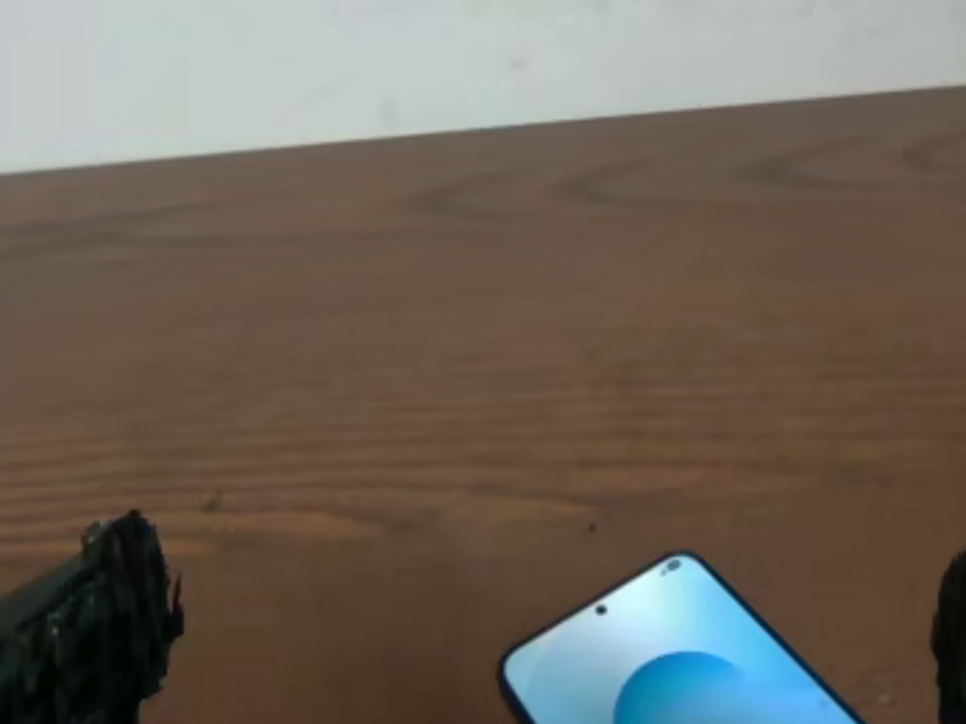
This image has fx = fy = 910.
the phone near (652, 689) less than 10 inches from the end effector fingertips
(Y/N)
Y
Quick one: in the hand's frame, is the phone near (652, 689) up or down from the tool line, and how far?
down 5.6 inches
